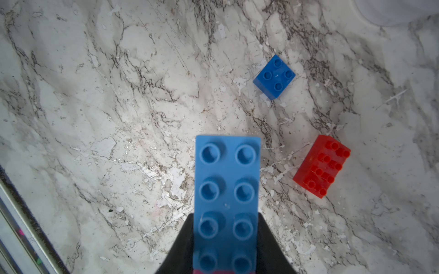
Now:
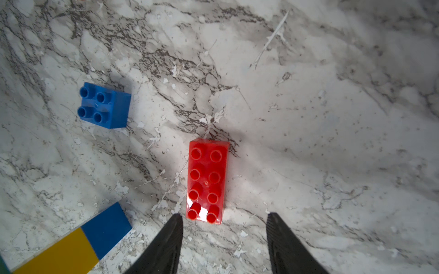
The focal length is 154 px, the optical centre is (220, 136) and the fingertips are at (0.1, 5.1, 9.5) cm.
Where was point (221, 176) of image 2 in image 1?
[339, 168]
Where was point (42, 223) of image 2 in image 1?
[142, 140]
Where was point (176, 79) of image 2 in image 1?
[325, 88]
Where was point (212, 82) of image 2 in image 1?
[347, 104]
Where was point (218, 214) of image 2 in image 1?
[325, 191]
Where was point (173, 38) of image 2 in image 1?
[337, 61]
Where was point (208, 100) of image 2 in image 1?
[338, 113]
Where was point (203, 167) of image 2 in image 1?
[333, 157]
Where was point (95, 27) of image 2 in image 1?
[286, 16]
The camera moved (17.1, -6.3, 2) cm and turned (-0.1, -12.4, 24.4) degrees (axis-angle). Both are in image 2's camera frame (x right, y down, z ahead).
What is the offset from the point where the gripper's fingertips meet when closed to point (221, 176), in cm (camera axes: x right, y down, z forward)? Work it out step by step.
Same point in image 1: (339, 168)
Lens distortion: small
With the camera's turn undone = (339, 168) rotated by (0.1, 12.4, -24.4) degrees = (407, 103)
Parallax in x = 407 - 221 = 186 px
Pixels from centre = 407 - 220 = 187 px
Depth = (focal length · move right - pixels from centre · move ahead) / parallax = (154 · 17.1 - 187 · 2) / 186 = (2633.4 - 374) / 186 = 2259.4 / 186 = 12.1 cm
Right of the camera ≈ 0.0 cm
Down from the camera ≈ 3.0 cm
From the fingertips = (right, down, depth) - fingertips = (0.0, 3.0, 12.1) - (0.1, 5.1, 9.5) = (-0.1, -2.1, 2.6) cm
Between the fingers? no
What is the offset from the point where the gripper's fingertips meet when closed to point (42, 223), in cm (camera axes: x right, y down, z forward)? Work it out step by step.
Same point in image 1: (142, 140)
Lens distortion: small
With the camera's turn undone = (142, 140) rotated by (0.1, 12.4, -24.4) degrees = (187, 162)
Parallax in x = 187 - 42 = 145 px
Pixels from centre = 187 - 220 = -33 px
Depth = (focal length · move right - pixels from centre · move ahead) / parallax = (154 · 17.1 - (-33) · 2) / 145 = (2633.4 - (-66)) / 145 = 2699.4 / 145 = 18.6 cm
Right of the camera ≈ -21.6 cm
Down from the camera ≈ 9.9 cm
From the fingertips = (right, down, depth) - fingertips = (-21.6, 9.9, 18.6) - (0.1, 5.1, 9.5) = (-21.7, 4.8, 9.1) cm
Between the fingers? no
